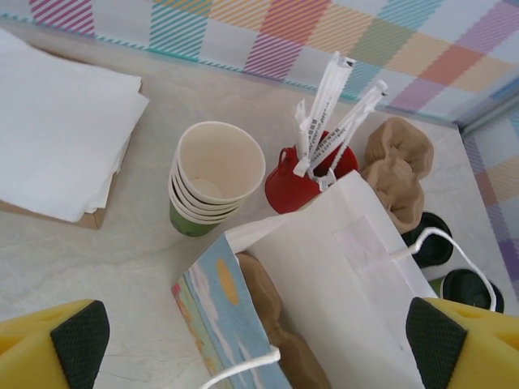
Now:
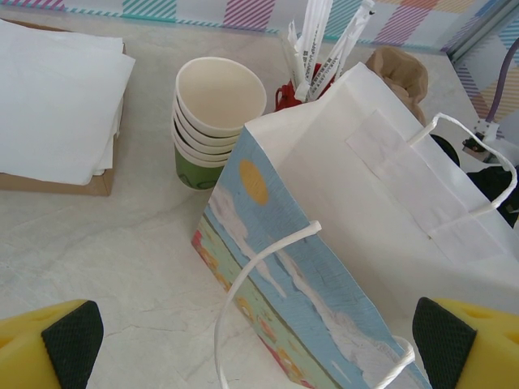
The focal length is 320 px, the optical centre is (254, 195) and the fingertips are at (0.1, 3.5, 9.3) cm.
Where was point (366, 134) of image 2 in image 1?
[353, 235]
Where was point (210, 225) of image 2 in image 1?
[188, 288]
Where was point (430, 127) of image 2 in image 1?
[412, 248]
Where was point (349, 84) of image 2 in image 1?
[342, 186]
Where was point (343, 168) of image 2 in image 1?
[327, 257]
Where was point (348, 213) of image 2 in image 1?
[327, 299]
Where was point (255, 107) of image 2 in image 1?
[253, 175]
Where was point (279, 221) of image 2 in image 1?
[244, 328]
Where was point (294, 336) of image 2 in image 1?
out of view
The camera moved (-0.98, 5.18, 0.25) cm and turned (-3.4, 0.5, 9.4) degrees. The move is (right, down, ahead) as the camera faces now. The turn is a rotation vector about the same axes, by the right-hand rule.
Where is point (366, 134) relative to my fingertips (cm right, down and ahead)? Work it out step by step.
Match in image 1: (353, 235)
Lens distortion: small
Without the rotation = (353, 235) rotated by (3.4, -0.5, -9.4) degrees = (353, 200)
Parallax in y = 200 − 134 = 66 px
Pixels from centre = 200 − 195 = 5 px
Depth = (focal length × move down − pixels from centre × move ahead) ÷ parallax = (320 × 5.18 − 5 × 0.25) ÷ 66 = (1657.6 − 1.25) ÷ 66 = 1656.35 ÷ 66 = 25.1 cm
Right of the camera = (x − centre x) × depth ÷ focal length = (366 − 254) × 25.1 ÷ 320 = 8.8 cm
Down from the camera = (y − centre y) × depth ÷ focal length = (134 − 195) × 25.1 ÷ 320 = -4.8 cm
Offset = (right, down, depth) − fingertips = (8.8, -4.8, 25.1) − (0.1, 3.5, 9.3) = (8.7, -8.3, 15.8) cm
Would the fingertips close on that exact spot? no
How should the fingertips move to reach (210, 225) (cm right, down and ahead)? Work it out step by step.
Match in image 1: (188, 288)
Lens distortion: small
Without the rotation = (188, 288) rotated by (3.4, -0.5, -9.4) degrees = (201, 277)
Parallax in y = 277 − 225 = 52 px
Pixels from centre = 277 − 195 = 82 px
Depth = (focal length × move down − pixels from centre × move ahead) ÷ parallax = (320 × 5.18 − 82 × 0.25) ÷ 52 = (1657.6 − 20.5) ÷ 52 = 1637.1 ÷ 52 = 31.5 cm
Right of the camera = (x − centre x) × depth ÷ focal length = (210 − 254) × 31.5 ÷ 320 = -4.3 cm
Down from the camera = (y − centre y) × depth ÷ focal length = (225 − 195) × 31.5 ÷ 320 = 3.0 cm
Offset = (right, down, depth) − fingertips = (-4.3, 3.0, 31.5) − (0.1, 3.5, 9.3) = (-4.4, -0.5, 22.2) cm
Would the fingertips close on that exact spot? no
